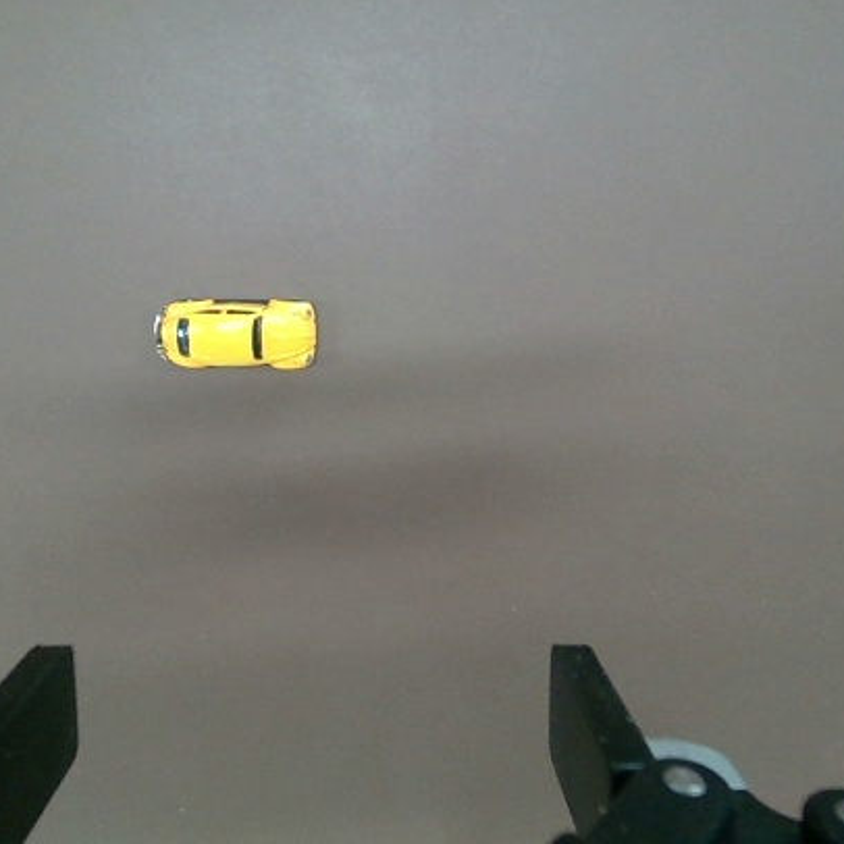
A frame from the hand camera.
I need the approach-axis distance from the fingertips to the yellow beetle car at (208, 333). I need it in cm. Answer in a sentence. The forward offset of the yellow beetle car at (208, 333) from the gripper's fingertips along the tool axis is 37.6 centimetres.
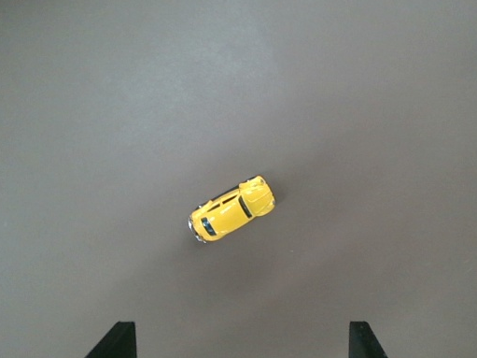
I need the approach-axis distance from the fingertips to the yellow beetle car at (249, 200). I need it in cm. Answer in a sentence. The forward offset of the yellow beetle car at (249, 200) from the gripper's fingertips along the tool axis is 28.0 centimetres.
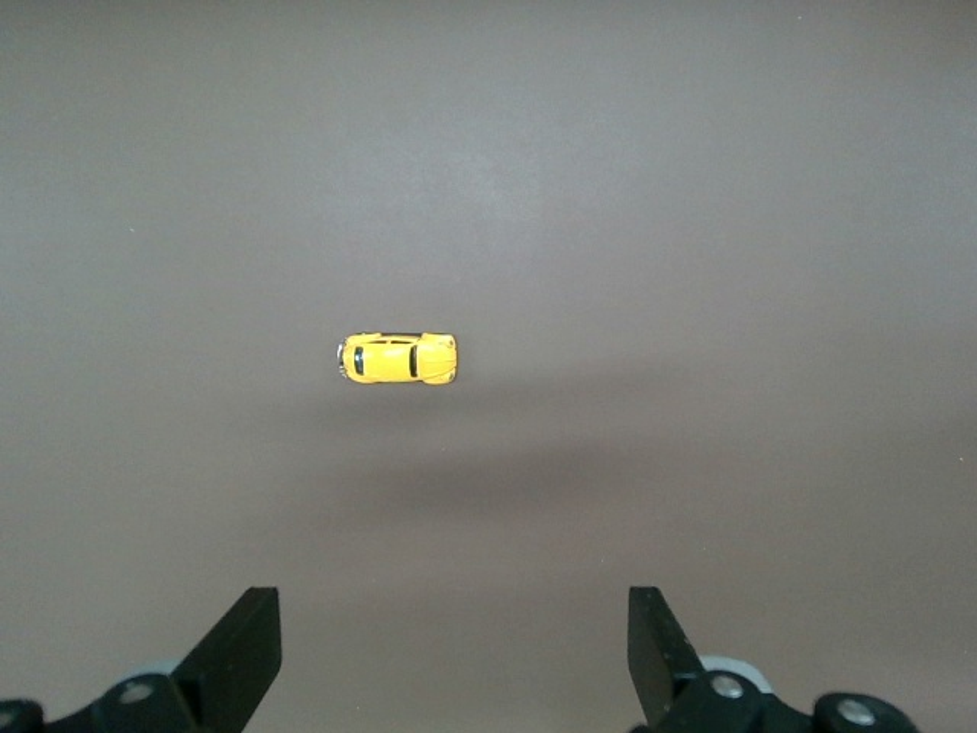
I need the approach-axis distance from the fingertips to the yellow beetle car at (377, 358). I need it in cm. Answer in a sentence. The forward offset of the yellow beetle car at (377, 358) from the gripper's fingertips along the tool axis is 37.6 centimetres.
